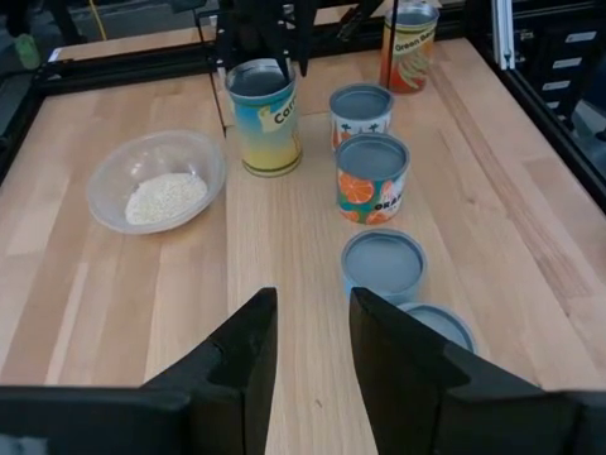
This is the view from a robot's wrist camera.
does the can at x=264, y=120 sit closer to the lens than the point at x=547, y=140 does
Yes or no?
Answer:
yes
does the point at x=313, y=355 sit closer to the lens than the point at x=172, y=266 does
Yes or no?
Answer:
yes
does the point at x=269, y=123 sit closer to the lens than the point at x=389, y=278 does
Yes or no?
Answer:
no
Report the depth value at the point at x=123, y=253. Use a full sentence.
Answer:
The camera is separated from the point at x=123, y=253 by 0.444 m.
